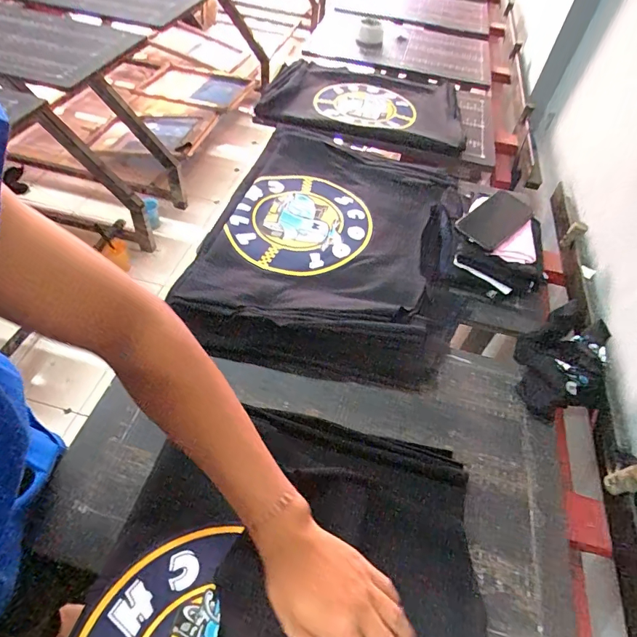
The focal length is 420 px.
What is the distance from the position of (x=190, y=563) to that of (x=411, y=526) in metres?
0.241

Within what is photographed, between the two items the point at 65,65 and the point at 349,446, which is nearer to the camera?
the point at 349,446

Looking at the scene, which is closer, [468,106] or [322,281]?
[322,281]

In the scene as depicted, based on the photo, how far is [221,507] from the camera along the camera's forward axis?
515mm

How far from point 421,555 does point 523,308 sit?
1.439 feet

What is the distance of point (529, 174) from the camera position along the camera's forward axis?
1016 millimetres

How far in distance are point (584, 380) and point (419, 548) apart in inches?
13.54

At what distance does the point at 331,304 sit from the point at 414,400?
0.182 m

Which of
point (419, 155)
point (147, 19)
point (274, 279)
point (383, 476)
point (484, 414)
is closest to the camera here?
point (383, 476)

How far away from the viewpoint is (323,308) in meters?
0.625

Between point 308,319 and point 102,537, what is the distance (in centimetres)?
35.9

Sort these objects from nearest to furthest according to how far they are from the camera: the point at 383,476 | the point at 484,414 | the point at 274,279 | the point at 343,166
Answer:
the point at 383,476 < the point at 484,414 < the point at 274,279 < the point at 343,166

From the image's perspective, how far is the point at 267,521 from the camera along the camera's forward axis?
36.5cm

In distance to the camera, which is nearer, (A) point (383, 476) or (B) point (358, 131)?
(A) point (383, 476)

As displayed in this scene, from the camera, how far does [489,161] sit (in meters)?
1.061

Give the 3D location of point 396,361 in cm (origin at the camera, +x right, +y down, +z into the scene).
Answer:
(11.0, 6.1, 59.1)

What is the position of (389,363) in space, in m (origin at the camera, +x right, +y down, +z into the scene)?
(0.100, 0.063, 0.592)

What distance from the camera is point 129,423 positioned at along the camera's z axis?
519 millimetres

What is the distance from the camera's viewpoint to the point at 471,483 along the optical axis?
1.689 ft

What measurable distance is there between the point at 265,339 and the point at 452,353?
0.944 ft

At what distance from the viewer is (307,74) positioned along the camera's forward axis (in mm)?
1275

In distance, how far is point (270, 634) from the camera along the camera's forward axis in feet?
1.346

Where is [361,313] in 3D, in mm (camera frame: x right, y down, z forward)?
(63, -8, 612)
